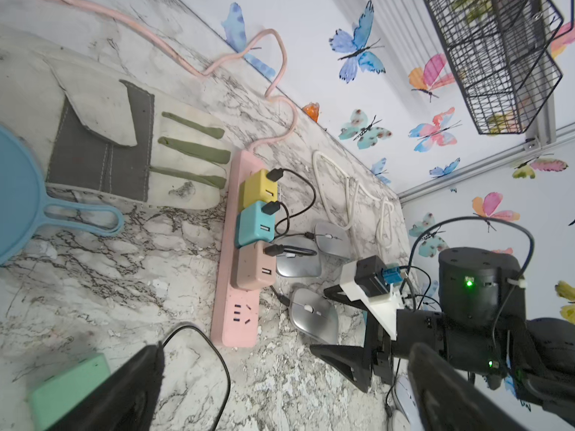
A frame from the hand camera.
[INFO] width of the teal charger in scene: 4.1 centimeters
